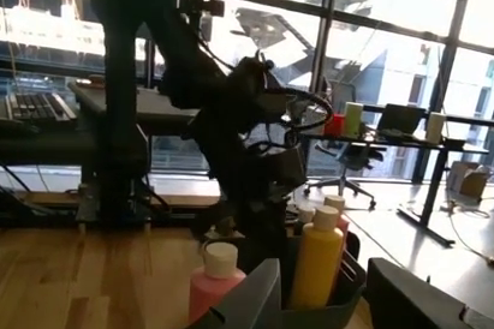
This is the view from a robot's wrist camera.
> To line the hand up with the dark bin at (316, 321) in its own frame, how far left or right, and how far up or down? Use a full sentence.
It's 1.7 cm to the right and 24.9 cm down in the gripper's frame.
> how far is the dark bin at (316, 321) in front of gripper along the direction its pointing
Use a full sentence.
In the gripper's forward direction, the gap from the tips to the dark bin at (316, 321) measures 30.5 cm.
